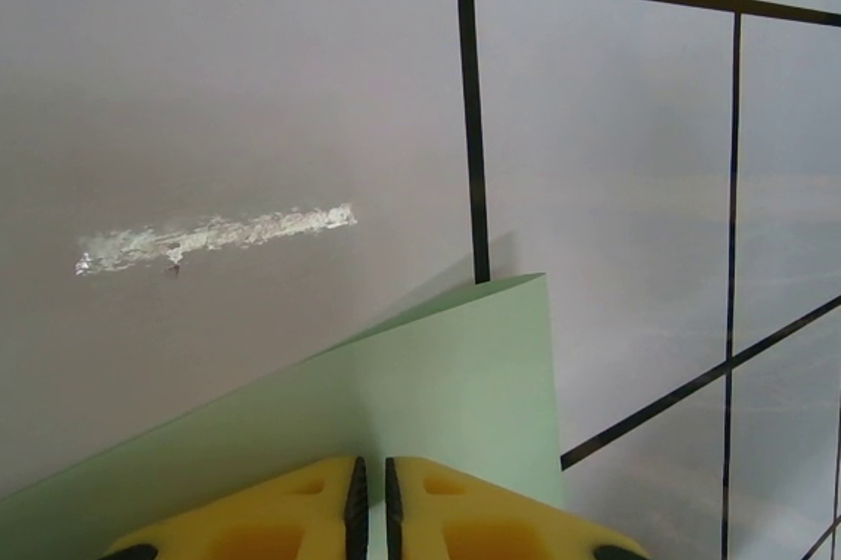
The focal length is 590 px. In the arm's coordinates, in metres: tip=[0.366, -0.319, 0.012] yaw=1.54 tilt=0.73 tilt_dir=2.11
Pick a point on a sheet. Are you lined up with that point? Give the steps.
Sheet: at (465, 364)
Spot straight below the gripper: (368, 478)
Gap right in the picture ≈ 0.020 m
Gap up in the picture ≈ 0.017 m
Picture right, in the arm's axes = (cos(yaw), sin(yaw)) = (cos(1.54), sin(1.54)) = (0.031, 1.000)
Picture up, in the arm's axes = (-sin(yaw), cos(yaw)) = (-1.000, 0.031)
Move = gap right × picture right + gap up × picture up = 0.020 × (0.031, 1.000) + 0.017 × (-1.000, 0.031) = (-0.016, 0.021) m
New position = tip + move = (0.366, -0.319) + (-0.016, 0.021) = (0.350, -0.298) m
Length of the move = √((-0.016)² + 0.021²) = 0.026 m
Lined up (within 0.02 m)? 0.026 ≥ 0.02, so no
